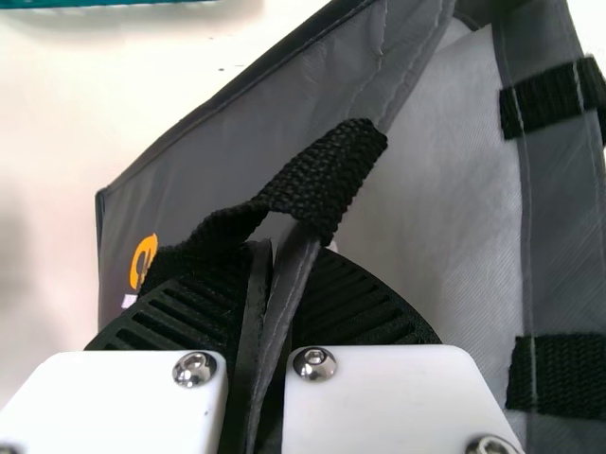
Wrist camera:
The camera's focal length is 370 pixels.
The z-distance from the camera to the point at (31, 138) is 43.3 cm.
As the crow flies, the point at (219, 25) to the point at (31, 138) is 31.7 cm.
Measured in 3D, the distance from the point at (47, 16) to the point at (221, 67) is 22.7 cm.
The additional distance from the camera to the point at (219, 25), beyond the point at (54, 45), is 10.0 cm.
The range from the camera to the point at (47, 16) is 48.4 cm.
